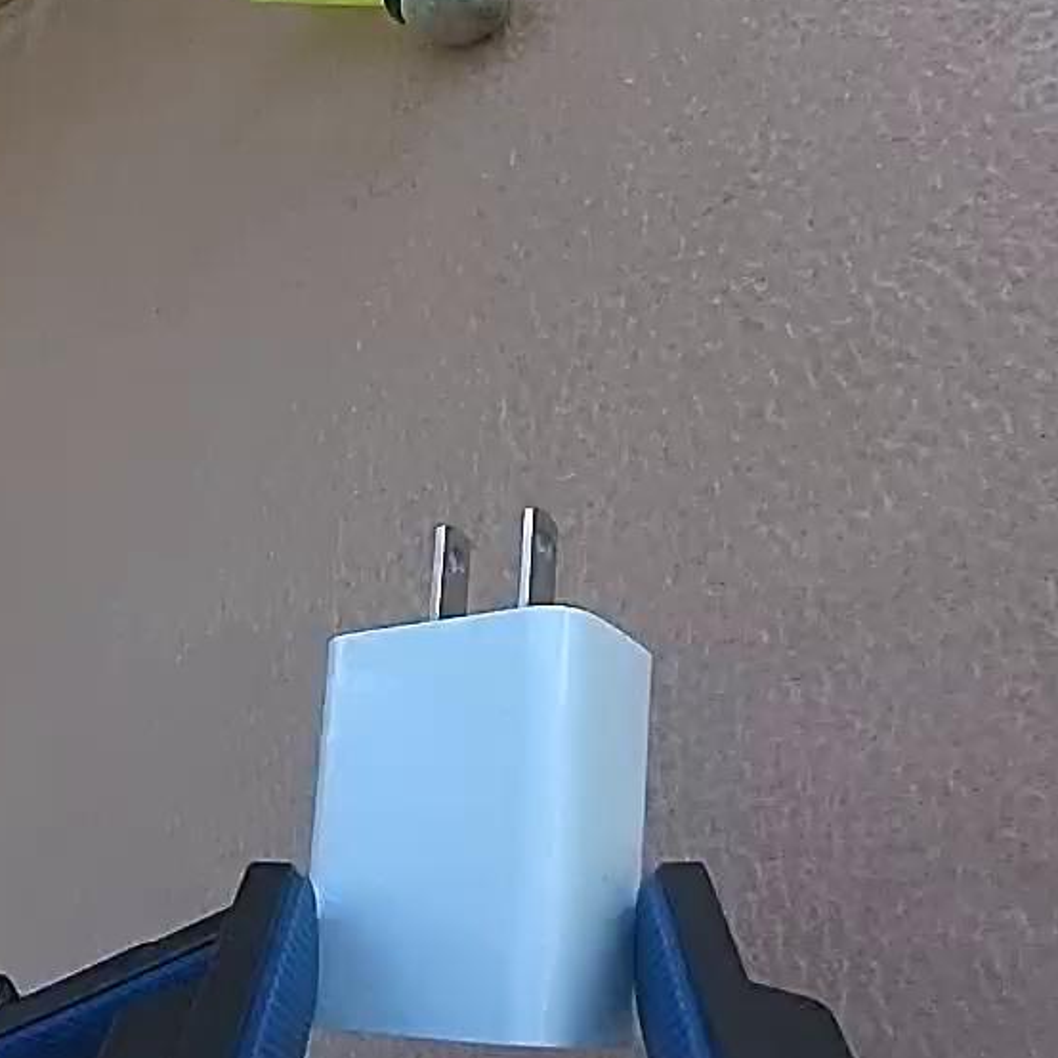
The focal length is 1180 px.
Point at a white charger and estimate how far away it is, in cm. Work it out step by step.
Pixel: (480, 764)
Endpoints: (464, 1042), (492, 613)
Size in pixels = √((492 - 464)² + (1042 - 613)²) = 430 px
Physical size ≈ 4.5 cm
Distance from the camera = focal length · physical size / size in pixels = 1180 · 4.5 / 430 = 12.3 cm
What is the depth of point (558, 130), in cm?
23.3
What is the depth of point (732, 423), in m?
0.193
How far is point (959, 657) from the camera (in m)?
0.162
